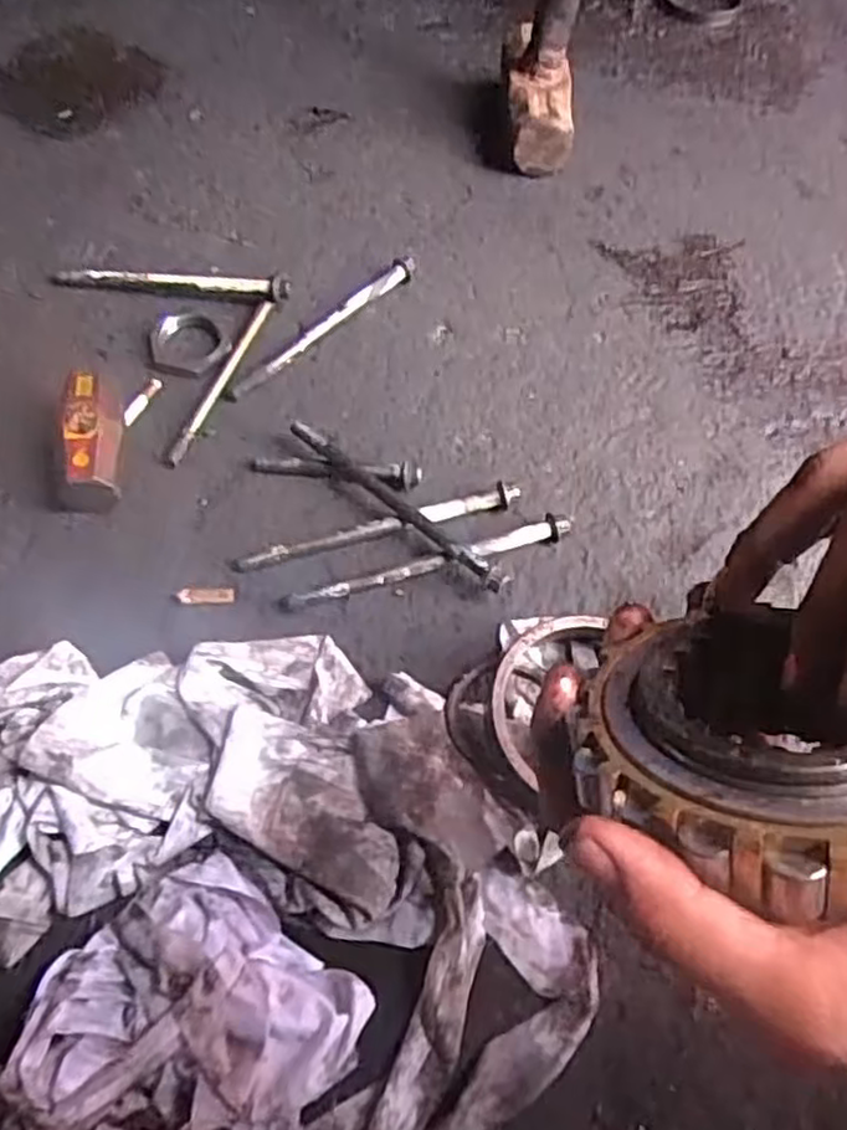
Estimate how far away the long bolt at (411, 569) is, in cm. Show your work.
Opposite edges: (285, 612), (571, 523)
True size ~ 20.6 cm
Size in the image = sqrt((571 - 285)**2 + (612 - 523)**2) = 300 px
Focal length ~ 830 px
Distance = focal length * true size / size in the image = 830 * 20.6 / 300 = 57.0 cm
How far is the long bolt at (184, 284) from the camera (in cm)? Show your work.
Opposite edges: (50, 280), (289, 290)
True size ~ 19.7 cm
Size in the image = sqrt((289 - 50)**2 + (290 - 280)**2) = 239 px
Distance = focal length * true size / size in the image = 830 * 19.7 / 239 = 68.4 cm
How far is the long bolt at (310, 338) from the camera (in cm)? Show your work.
Opposite edges: (232, 400), (413, 262)
True size ~ 18.6 cm
Size in the image = sqrt((413 - 232)**2 + (400 - 262)**2) = 228 px
Distance = focal length * true size / size in the image = 830 * 18.6 / 228 = 67.7 cm
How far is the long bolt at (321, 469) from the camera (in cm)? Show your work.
Opposite edges: (249, 469), (422, 476)
True size ~ 12.7 cm
Size in the image = sqrt((422 - 249)**2 + (476 - 469)**2) = 173 px
Distance = focal length * true size / size in the image = 830 * 12.7 / 173 = 60.9 cm
